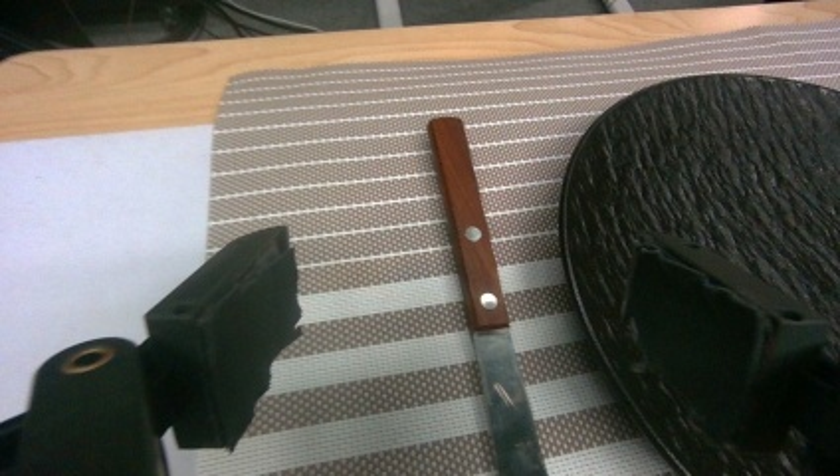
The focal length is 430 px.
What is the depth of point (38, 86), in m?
0.24
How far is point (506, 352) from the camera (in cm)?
14.7
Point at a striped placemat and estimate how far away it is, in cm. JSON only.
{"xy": [371, 407], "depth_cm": 14.0}
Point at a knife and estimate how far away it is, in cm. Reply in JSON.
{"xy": [492, 304], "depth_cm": 15.2}
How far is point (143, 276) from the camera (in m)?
0.16
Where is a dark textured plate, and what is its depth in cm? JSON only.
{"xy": [704, 163], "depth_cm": 18.5}
